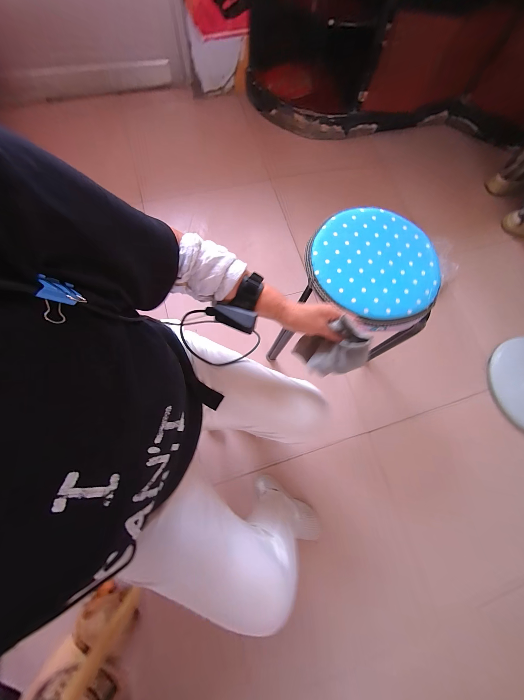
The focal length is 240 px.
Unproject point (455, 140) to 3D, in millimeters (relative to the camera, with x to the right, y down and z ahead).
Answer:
(1005, -1087, 1237)

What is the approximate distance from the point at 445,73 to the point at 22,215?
181.0 centimetres

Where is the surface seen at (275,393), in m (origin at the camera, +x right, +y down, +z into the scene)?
(0.025, 0.084, 0.456)

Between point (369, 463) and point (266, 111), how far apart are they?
1.656 m

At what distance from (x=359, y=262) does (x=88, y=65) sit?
1.694 meters

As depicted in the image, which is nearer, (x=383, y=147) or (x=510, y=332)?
(x=510, y=332)

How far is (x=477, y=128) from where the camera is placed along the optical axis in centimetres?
128.0

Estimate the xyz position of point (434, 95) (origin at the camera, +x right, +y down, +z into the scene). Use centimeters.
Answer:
(85.4, -125.8, 118.0)

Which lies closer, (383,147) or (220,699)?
(220,699)

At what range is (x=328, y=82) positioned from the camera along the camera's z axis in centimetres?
109.3

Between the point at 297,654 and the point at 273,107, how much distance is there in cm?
213.4

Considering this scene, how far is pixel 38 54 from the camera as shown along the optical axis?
1.087 metres

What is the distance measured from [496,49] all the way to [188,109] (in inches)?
54.76

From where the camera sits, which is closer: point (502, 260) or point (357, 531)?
point (357, 531)

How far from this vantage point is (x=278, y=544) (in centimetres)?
44.4

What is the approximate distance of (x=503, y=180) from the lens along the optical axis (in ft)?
3.685

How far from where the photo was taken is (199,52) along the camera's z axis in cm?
110.7

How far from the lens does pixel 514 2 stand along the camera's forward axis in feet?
2.880

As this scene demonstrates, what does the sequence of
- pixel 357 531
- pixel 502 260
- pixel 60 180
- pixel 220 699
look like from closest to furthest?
pixel 60 180
pixel 220 699
pixel 357 531
pixel 502 260

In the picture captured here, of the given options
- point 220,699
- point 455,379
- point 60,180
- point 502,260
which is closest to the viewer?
point 60,180

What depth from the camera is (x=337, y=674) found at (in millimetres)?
728

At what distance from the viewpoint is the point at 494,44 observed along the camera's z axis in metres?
1.001

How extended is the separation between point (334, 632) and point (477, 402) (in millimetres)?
948
